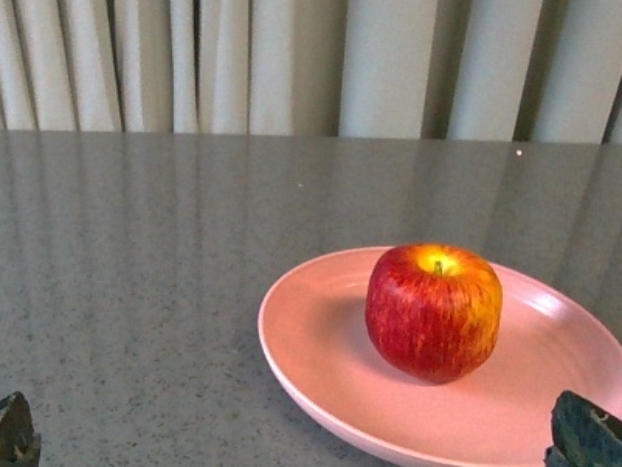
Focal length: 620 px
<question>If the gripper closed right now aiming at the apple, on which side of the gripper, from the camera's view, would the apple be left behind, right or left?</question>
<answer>Right</answer>
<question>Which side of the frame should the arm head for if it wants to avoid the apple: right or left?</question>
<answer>Left</answer>
